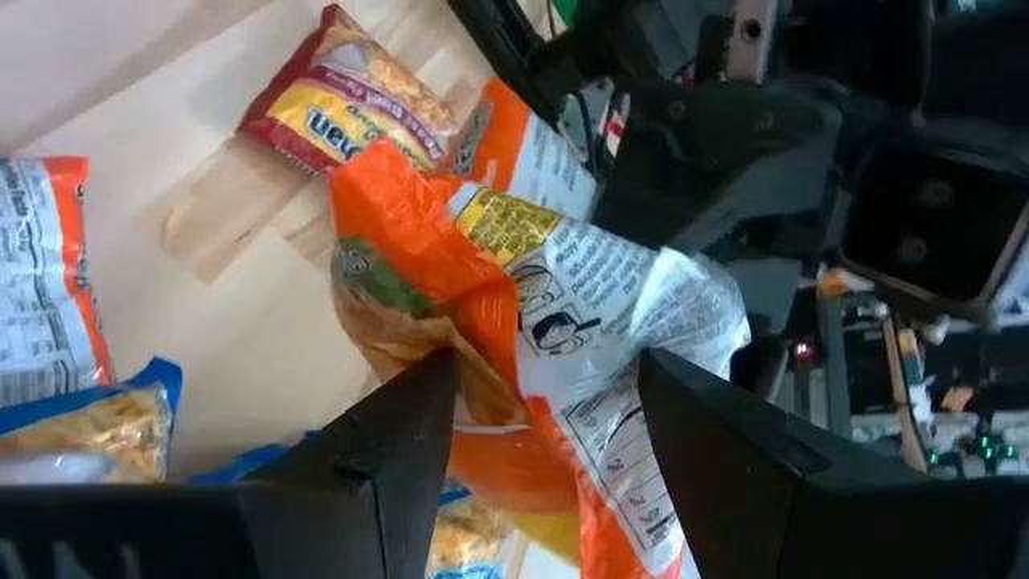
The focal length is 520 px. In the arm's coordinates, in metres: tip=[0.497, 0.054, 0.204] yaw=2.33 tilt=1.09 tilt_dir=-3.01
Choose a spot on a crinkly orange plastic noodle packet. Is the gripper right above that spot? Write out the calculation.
Crinkly orange plastic noodle packet: at (531, 340)
Going straight down, the gripper lands at: (564, 380)
Offset right in the image ≈ -0.016 m
Offset up in the image ≈ 0.004 m
Image right, in the arm's axes = (cos(yaw), sin(yaw)) = (cos(2.33), sin(2.33)) = (-0.688, 0.725)
Image up, in the arm's axes = (-sin(yaw), cos(yaw)) = (-0.725, -0.688)
Move = offset right · image right + offset up · image up = -0.016 · (-0.688, 0.725) + 0.004 · (-0.725, -0.688) = (0.008, -0.014) m
Target = tip + move = (0.497, 0.054) + (0.008, -0.014) = (0.505, 0.040) m
Distance to move = √(0.008² + (-0.014)²) = 0.016 m
Lined up (within 0.02 m)? 0.016 < 0.02, so yes
